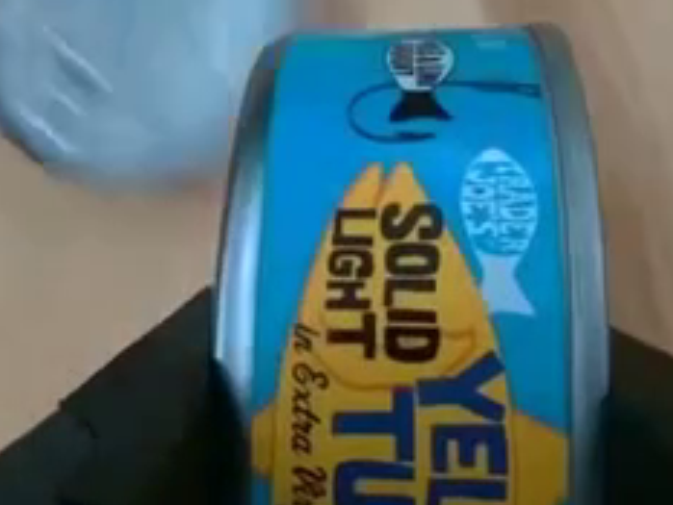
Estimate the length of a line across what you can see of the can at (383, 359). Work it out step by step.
True size ≈ 3.3 cm
Edge pixels: (221, 361), (605, 357)
Size in pixels = √((605 - 221)² + (361 - 357)²) = 384 px
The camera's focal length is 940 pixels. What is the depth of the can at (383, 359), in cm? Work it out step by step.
Depth = focal length · true size / size in pixels = 940 · 3.3 / 384 = 8.1 cm
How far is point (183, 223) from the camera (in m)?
0.240
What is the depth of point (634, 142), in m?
0.203
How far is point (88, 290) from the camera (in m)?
0.248
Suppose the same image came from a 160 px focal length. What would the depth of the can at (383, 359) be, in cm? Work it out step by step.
Depth = focal length · true size / size in pixels = 160 · 3.3 / 384 = 1.4 cm
